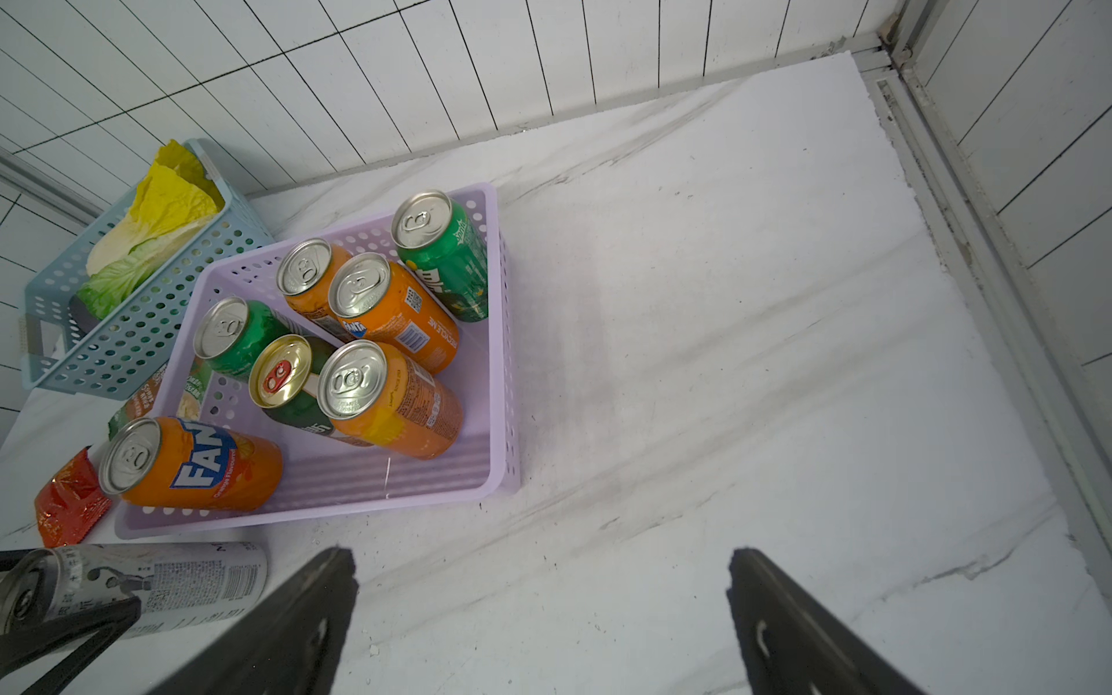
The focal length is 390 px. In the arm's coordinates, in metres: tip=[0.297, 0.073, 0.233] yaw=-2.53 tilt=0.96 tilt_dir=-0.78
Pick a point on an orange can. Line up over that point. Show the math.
Orange can: pixel (186, 463)
Going straight down, the gripper lands at: (618, 566)
Offset right in the image ≈ -0.317 m
Offset up in the image ≈ 0.062 m
Image right, in the arm's axes = (cos(yaw), sin(yaw)) = (cos(-2.53), sin(-2.53)) = (-0.819, -0.574)
Image up, in the arm's axes = (-sin(yaw), cos(yaw)) = (0.574, -0.819)
Move = offset right * image right + offset up * image up = -0.317 * (-0.819, -0.574) + 0.062 * (0.574, -0.819) = (0.295, 0.131) m
New position = tip + move = (0.297, 0.073) + (0.295, 0.131) = (0.592, 0.204) m
Distance to move = sqrt(0.295^2 + 0.131^2) = 0.323 m
Lined up before the move (within 0.02 m)? 0.323 >= 0.02, so no
